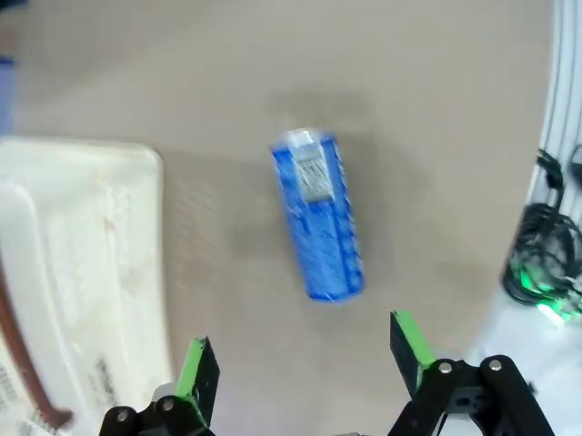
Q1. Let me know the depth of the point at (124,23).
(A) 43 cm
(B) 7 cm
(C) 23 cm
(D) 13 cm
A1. C

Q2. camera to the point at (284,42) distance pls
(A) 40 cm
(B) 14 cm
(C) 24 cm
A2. C

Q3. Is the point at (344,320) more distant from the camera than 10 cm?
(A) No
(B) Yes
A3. B

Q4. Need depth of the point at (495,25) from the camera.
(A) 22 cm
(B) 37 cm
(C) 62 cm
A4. A

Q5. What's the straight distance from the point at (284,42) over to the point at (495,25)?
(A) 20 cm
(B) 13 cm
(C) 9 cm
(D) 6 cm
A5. A

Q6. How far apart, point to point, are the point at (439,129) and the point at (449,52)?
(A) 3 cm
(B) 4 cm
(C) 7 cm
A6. C

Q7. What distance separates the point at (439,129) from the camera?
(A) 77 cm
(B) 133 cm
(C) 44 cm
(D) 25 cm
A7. D

